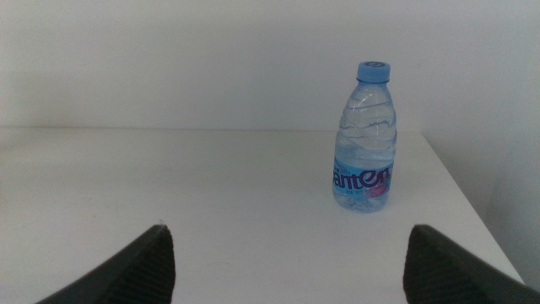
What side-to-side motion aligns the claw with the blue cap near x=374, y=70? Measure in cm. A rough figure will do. Right by 10 cm
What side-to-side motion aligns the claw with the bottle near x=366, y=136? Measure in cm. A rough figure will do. Right by 9 cm
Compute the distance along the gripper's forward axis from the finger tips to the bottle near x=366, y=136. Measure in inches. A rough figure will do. 11 in
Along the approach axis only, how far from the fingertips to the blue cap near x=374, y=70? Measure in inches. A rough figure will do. 11 in
